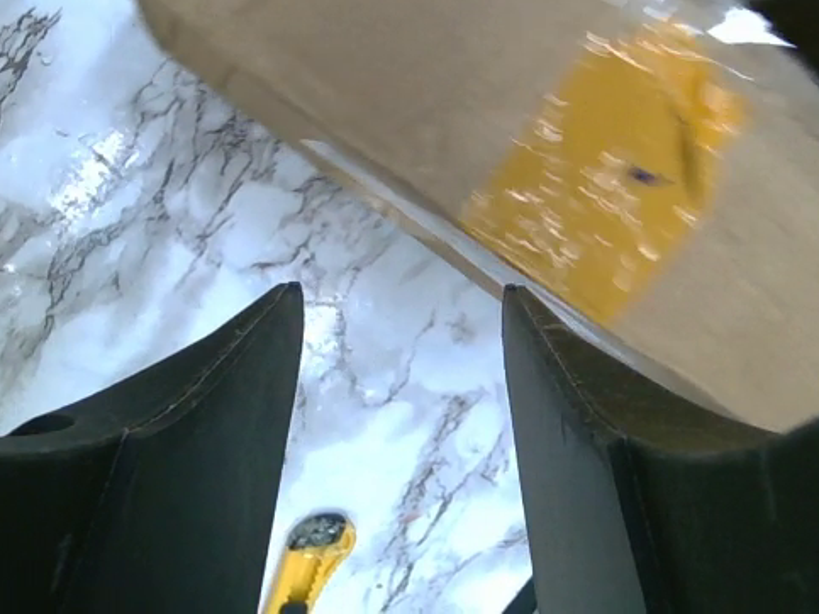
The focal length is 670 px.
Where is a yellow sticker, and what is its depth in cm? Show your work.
Location: (611, 182)
Endpoints: (532, 277), (702, 54)
Apparent span = √((702 − 532)² + (277 − 54)²) = 280 px
Real span ≈ 6.4 cm
Depth = focal length × real span / apparent span = 670 × 6.4 / 280 = 15.3 cm
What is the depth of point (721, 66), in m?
0.153
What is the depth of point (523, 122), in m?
0.147
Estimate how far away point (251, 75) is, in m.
0.133
